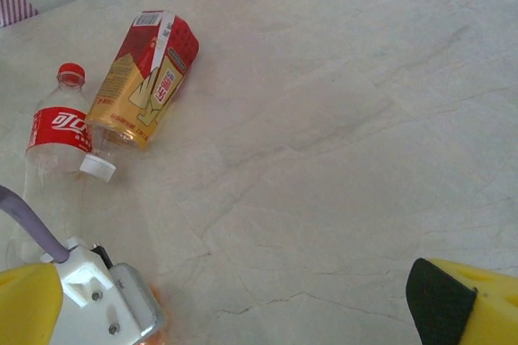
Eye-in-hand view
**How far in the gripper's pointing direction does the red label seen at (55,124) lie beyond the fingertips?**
25.8 cm

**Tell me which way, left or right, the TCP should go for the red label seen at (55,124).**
left

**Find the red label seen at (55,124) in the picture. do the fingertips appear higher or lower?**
lower

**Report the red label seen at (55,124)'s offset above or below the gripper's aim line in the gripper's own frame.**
6.2 cm down

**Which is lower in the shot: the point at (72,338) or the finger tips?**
the point at (72,338)

